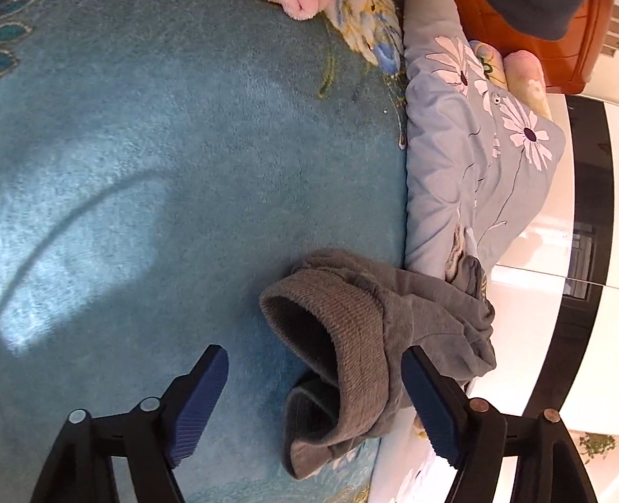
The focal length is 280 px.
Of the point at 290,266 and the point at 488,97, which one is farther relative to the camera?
the point at 488,97

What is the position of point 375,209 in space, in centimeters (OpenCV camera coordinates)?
(6.6, -4.2, 27.1)

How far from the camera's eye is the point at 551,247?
111.1 cm

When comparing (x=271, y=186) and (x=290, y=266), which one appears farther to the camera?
(x=290, y=266)

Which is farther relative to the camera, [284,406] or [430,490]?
[430,490]

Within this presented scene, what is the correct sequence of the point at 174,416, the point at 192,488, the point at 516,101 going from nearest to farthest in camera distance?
the point at 174,416
the point at 192,488
the point at 516,101

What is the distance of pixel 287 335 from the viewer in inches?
6.27

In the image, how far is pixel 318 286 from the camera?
0.505ft

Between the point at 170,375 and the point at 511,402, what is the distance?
2089 mm

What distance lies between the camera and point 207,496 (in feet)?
0.438

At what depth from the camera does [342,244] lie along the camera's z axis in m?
0.232

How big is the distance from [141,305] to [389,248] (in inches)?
10.42

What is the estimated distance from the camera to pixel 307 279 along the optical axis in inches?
6.21

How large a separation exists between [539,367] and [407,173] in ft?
5.767

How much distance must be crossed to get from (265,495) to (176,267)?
23.1cm

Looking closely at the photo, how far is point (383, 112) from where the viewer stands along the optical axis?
268mm

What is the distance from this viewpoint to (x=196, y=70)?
112 millimetres

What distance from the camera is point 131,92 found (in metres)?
0.089

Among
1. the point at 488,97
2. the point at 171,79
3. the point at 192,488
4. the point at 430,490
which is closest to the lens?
the point at 171,79

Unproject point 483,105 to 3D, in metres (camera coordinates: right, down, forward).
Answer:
(0.372, -0.324, 0.454)

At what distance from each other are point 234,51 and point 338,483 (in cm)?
49.0

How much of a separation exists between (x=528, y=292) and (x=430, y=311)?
1489 mm

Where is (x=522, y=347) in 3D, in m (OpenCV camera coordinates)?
(1.312, 0.560, 1.257)
